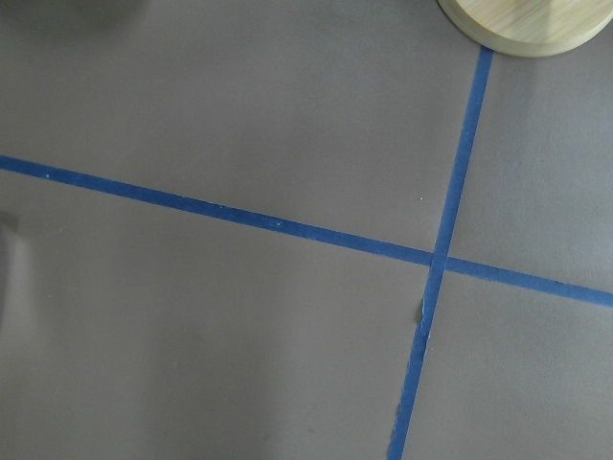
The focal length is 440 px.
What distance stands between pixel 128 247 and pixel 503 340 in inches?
10.91

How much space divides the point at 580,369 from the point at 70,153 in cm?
39.9

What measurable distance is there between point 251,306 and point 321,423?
0.097 m

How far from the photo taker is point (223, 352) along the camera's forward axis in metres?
0.318

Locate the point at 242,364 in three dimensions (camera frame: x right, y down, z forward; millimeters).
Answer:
(-47, 98, 317)

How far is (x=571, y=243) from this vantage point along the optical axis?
0.318m

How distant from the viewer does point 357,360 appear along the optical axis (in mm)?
317

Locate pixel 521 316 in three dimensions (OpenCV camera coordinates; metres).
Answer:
(0.153, 0.063, 0.318)

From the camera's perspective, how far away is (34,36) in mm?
319

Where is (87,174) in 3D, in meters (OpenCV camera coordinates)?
(-0.158, -0.039, 0.318)

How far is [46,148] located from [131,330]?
0.145 meters

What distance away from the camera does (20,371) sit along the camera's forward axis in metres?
0.318

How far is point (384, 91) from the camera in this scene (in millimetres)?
319

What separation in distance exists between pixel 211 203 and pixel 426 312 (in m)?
0.173

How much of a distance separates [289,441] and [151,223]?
185mm

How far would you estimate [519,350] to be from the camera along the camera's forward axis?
318mm

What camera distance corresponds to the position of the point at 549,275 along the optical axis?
31.8 cm

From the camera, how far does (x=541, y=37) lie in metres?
0.308
